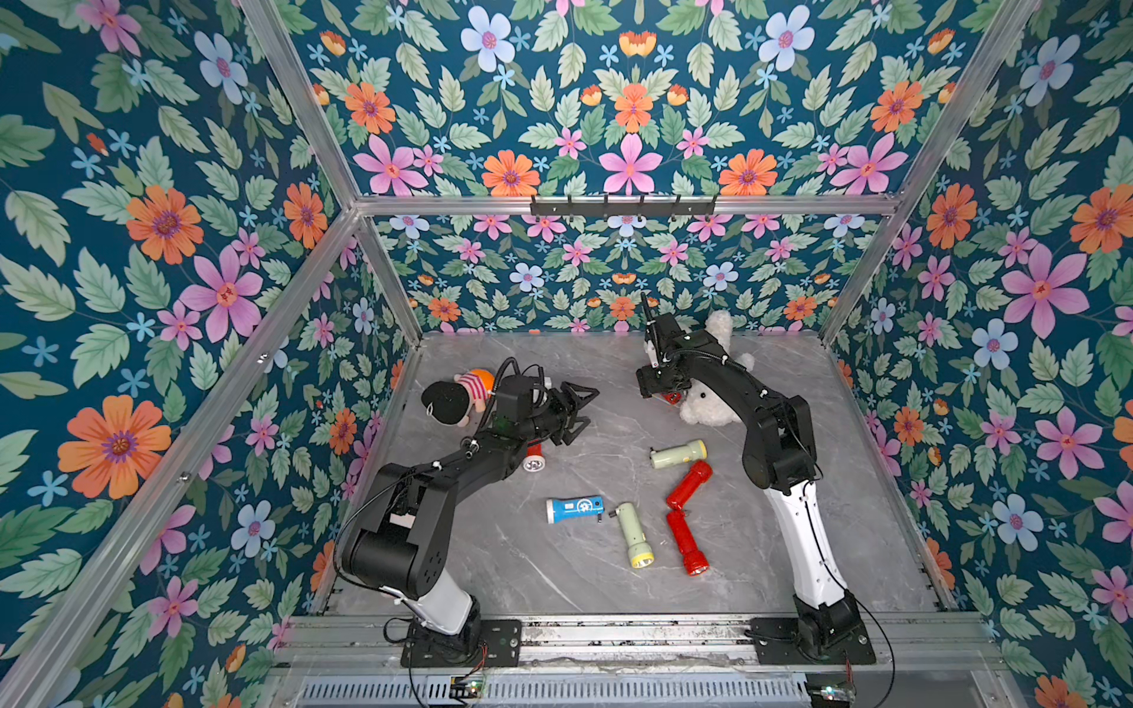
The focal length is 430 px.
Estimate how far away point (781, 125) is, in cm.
83.3
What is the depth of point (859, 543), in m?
0.858
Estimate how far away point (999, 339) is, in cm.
74.2
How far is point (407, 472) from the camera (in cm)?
50.1
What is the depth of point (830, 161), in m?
0.889
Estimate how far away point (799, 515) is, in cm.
64.7
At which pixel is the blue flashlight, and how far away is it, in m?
(555, 509), 0.866 m
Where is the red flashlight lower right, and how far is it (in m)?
(696, 562), 0.810 m
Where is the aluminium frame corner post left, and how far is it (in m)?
(277, 39), 0.708 m
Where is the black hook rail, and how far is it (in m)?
(570, 210), 0.938 m
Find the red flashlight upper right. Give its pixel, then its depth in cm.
(700, 472), 92.6 cm
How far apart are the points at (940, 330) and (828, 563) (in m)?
0.548
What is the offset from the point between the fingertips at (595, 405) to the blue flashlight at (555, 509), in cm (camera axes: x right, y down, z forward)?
-7.9, 20.8, -2.3
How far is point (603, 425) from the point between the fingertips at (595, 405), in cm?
16.5
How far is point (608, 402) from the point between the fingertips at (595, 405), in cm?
19.6
